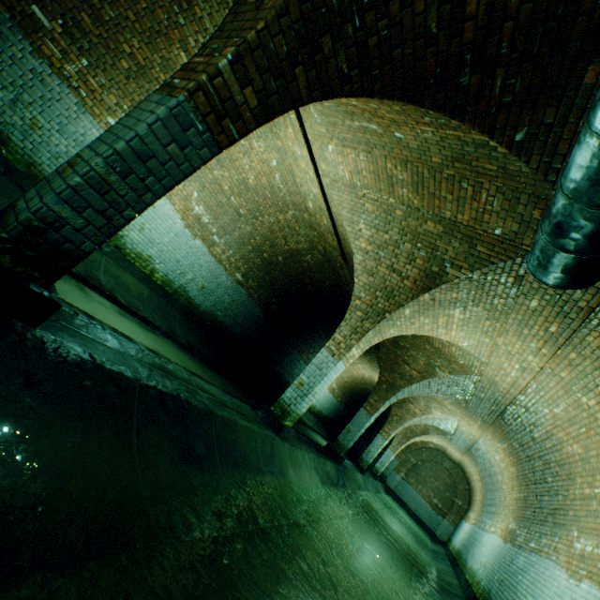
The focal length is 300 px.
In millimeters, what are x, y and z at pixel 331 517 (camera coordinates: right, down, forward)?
(601, 4169, 5738)

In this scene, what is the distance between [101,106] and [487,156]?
6518mm

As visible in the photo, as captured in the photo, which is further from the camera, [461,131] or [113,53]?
[113,53]

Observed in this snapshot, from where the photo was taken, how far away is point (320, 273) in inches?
416

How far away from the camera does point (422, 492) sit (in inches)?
809

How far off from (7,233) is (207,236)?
262 inches

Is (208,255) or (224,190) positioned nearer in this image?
(224,190)

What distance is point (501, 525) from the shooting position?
993 centimetres

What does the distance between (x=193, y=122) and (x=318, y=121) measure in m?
3.37

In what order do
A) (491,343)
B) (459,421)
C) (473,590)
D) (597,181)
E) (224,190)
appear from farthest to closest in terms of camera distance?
(459,421) > (473,590) > (224,190) > (491,343) > (597,181)

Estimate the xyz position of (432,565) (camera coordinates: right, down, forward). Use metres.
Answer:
(4.50, 9.01, 10.17)

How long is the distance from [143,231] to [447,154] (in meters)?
6.56

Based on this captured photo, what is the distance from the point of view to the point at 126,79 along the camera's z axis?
219 inches

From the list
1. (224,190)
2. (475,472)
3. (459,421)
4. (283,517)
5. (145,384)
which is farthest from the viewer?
(475,472)

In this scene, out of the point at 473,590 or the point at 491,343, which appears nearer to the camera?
the point at 491,343

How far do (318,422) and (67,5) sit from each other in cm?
2063

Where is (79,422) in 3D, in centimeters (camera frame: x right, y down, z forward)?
(-152, 84, 207)

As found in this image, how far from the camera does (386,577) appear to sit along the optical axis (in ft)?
18.7

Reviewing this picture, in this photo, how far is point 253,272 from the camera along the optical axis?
10.1 meters

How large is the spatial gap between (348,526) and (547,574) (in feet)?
11.9

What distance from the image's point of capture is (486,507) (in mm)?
13453

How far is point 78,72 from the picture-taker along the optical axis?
17.0ft

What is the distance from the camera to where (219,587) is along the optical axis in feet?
7.38
